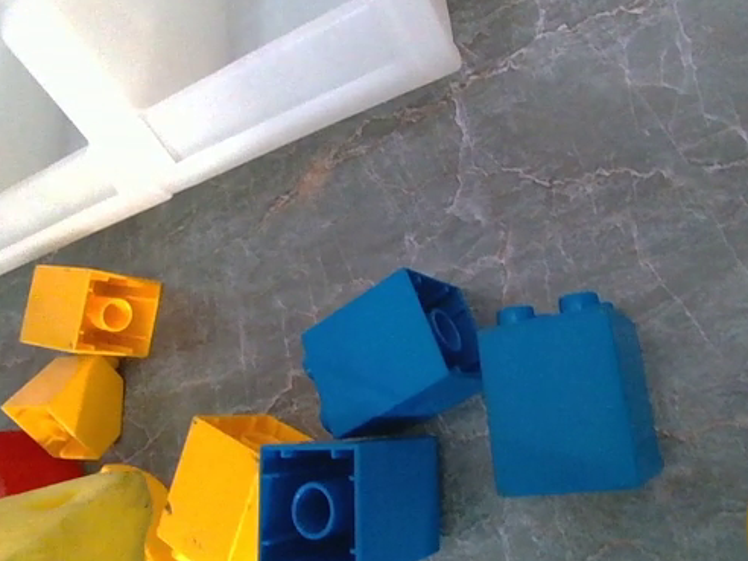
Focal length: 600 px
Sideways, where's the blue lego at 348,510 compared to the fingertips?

left: 2.5 cm

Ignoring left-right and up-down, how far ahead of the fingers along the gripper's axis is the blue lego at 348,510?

3.7 cm

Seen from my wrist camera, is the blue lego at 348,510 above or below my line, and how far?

down: 4.2 cm

